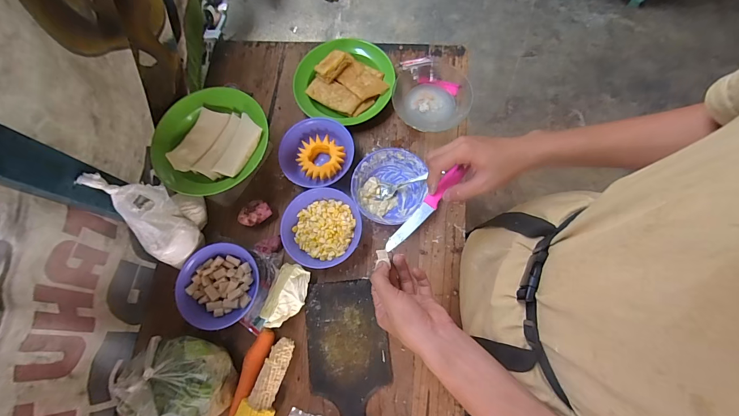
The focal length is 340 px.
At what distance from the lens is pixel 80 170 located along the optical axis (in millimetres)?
502

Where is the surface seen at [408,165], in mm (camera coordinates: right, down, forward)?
(79, -85, 677)

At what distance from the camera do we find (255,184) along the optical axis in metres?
0.721

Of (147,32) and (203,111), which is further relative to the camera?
(147,32)

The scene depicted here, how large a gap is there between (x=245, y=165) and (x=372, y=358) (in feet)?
1.358

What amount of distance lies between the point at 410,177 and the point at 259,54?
52.1 cm

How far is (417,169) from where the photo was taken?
662mm

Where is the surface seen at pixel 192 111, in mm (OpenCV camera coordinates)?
(-344, -188, 652)

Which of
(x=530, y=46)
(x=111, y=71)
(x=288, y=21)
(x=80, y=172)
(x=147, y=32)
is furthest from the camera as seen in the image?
(x=288, y=21)

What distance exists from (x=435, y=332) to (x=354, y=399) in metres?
0.298

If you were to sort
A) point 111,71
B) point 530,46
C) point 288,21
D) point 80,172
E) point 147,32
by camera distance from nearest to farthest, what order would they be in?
point 80,172, point 111,71, point 147,32, point 530,46, point 288,21

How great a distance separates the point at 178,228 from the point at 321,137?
1.078 ft

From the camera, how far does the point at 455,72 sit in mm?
728

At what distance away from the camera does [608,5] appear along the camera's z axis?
2.060 m

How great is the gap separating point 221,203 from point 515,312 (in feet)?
1.964

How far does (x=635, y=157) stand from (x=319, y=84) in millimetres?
603

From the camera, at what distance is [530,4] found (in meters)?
2.134

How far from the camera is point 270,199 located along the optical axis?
2.344ft

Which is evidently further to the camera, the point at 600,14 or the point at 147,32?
the point at 600,14

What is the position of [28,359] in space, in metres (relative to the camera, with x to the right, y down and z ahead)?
(-0.494, 0.219, 0.486)

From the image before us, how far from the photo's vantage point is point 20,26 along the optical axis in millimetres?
470

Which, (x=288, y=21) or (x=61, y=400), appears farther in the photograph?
(x=288, y=21)

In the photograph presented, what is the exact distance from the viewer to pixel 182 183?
0.600 m
